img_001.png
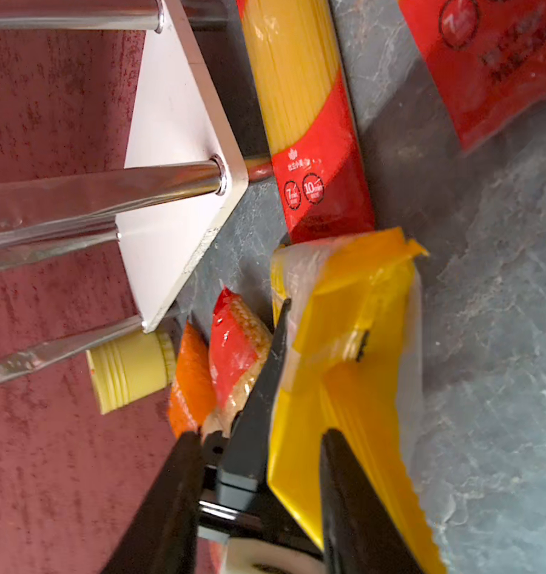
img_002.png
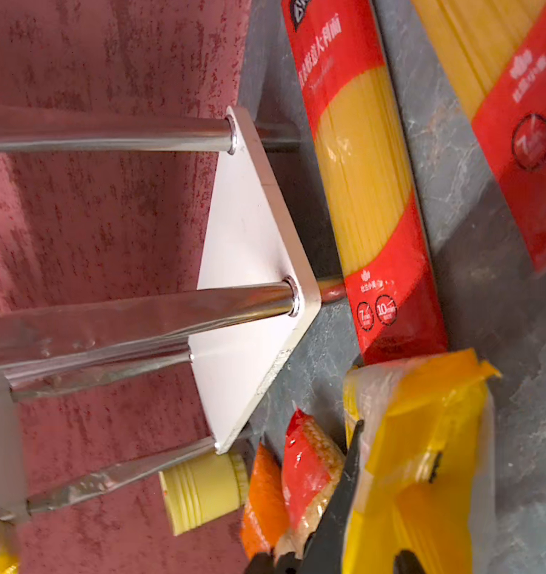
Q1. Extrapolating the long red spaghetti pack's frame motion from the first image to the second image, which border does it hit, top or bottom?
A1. bottom

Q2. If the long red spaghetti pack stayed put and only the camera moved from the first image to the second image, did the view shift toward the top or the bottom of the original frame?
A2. the top

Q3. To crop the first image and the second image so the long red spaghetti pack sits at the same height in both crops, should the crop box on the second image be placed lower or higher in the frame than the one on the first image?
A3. lower

